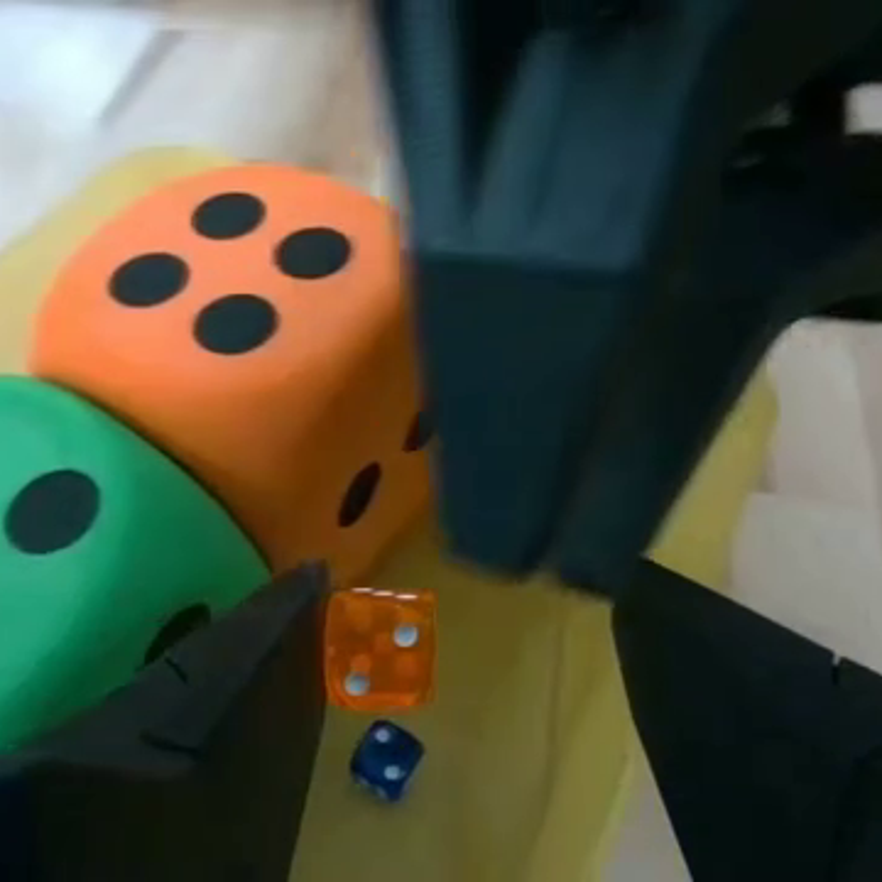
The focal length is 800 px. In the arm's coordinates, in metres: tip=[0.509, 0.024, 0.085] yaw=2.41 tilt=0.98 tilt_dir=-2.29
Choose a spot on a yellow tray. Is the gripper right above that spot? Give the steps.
Yellow tray: pixel (510, 804)
Where the gripper would land: (479, 585)
Offset right in the picture ≈ 0.011 m
Offset up in the picture ≈ -0.008 m
Picture right, in the arm's axes = (cos(yaw), sin(yaw)) = (cos(2.41), sin(2.41)) = (-0.744, 0.668)
Picture up, in the arm's axes = (-sin(yaw), cos(yaw)) = (-0.668, -0.744)
Move = offset right * picture right + offset up * picture up = 0.011 * (-0.744, 0.668) + (-0.008) * (-0.668, -0.744) = (-0.003, 0.013) m
Target = tip + move = (0.509, 0.024) + (-0.003, 0.013) = (0.506, 0.037) m
Distance to move = sqrt((-0.003)^2 + 0.013^2) = 0.013 m
Lined up (within 0.02 m)? 0.013 < 0.02, so yes
